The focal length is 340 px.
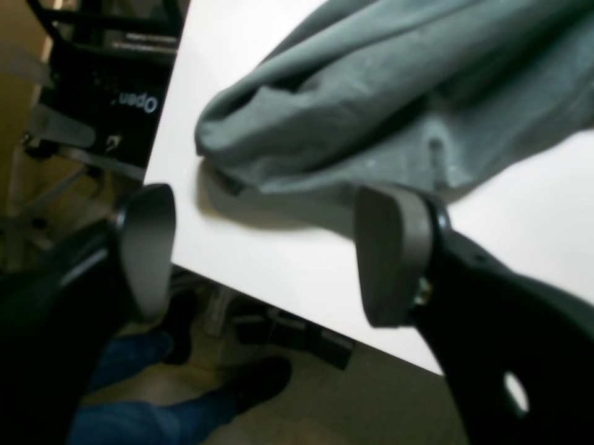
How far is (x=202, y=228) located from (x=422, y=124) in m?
0.182

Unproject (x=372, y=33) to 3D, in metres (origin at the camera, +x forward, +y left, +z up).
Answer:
(0.178, -0.038, 0.098)

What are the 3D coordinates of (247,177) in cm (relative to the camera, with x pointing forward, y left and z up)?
(22.3, 3.3, 3.0)

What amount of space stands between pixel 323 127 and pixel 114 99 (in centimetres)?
89.3

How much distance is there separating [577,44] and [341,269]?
0.184 meters

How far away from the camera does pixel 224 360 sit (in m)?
1.061

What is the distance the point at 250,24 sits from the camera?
27.8 centimetres

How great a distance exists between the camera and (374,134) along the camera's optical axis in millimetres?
226

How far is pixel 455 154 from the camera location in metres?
0.218

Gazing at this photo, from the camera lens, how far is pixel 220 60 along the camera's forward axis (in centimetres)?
28.4

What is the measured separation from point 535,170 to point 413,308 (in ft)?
0.580

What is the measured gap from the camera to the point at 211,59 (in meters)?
0.287

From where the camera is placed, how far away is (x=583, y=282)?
20.2cm

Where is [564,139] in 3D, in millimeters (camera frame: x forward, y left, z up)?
(210, -156, 48)

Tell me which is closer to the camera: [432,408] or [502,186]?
[502,186]

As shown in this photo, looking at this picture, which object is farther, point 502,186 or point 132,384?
point 132,384

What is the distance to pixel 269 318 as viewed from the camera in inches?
39.56

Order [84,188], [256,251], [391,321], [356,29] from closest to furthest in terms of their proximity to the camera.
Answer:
1. [391,321]
2. [356,29]
3. [256,251]
4. [84,188]

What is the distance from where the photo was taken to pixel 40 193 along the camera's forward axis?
137.2 cm

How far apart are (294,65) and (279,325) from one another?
0.896m

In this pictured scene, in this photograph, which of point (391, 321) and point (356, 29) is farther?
point (356, 29)

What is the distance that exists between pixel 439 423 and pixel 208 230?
89.2 cm

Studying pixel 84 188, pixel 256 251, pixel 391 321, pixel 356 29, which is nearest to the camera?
pixel 391 321
